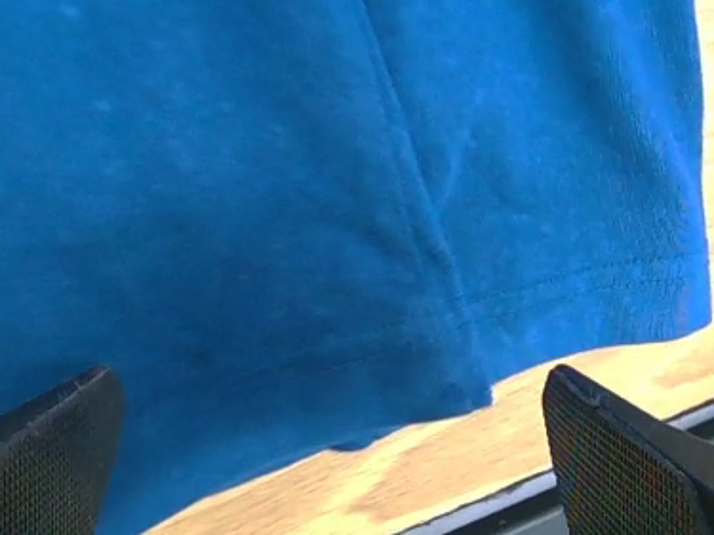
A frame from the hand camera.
| the navy shirt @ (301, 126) forward distance from tips along the tool axis (cm) | 4 |
